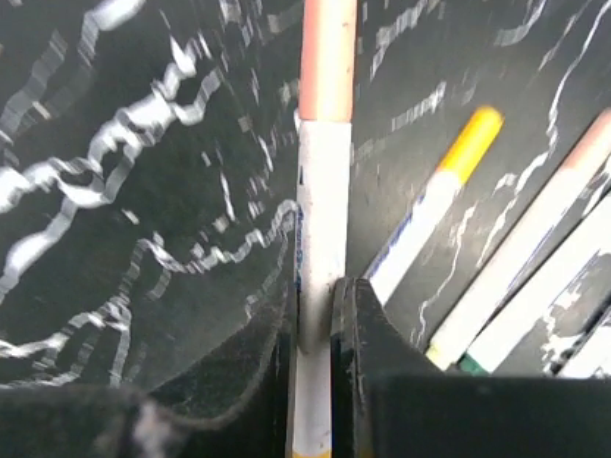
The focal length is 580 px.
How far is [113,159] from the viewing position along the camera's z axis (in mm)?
249

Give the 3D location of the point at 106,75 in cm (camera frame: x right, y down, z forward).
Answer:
(-8.4, -6.5, 25.1)

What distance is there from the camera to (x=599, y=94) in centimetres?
22.7

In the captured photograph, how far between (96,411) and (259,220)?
0.207 metres

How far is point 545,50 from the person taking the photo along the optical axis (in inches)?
9.06

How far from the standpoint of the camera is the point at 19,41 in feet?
0.841

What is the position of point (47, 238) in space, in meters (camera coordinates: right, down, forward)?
(-0.108, 0.004, 0.251)

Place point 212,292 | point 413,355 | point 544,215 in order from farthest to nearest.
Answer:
point 212,292
point 544,215
point 413,355

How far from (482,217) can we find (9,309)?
0.657 feet

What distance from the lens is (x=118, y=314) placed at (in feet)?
0.808

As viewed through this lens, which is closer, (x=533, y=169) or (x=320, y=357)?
(x=320, y=357)

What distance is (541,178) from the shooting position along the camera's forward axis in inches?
8.99

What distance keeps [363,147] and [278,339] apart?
0.150 m

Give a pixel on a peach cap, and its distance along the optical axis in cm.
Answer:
(326, 31), 13.2 cm

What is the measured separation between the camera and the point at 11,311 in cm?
25.2

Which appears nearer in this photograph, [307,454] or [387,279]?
[307,454]

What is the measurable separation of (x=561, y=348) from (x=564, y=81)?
109 mm

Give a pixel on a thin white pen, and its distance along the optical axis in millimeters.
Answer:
(319, 203), 138 millimeters

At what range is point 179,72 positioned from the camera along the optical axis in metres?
0.248
